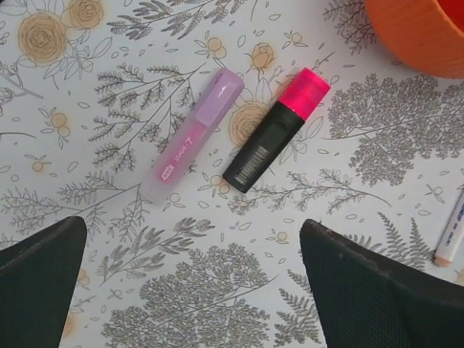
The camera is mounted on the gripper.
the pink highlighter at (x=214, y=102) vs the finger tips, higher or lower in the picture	higher
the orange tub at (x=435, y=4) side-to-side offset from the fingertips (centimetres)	right by 12.9
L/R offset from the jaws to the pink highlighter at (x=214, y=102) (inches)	right by 0.7
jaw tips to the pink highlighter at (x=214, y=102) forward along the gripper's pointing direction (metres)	0.147
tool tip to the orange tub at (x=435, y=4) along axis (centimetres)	11.6
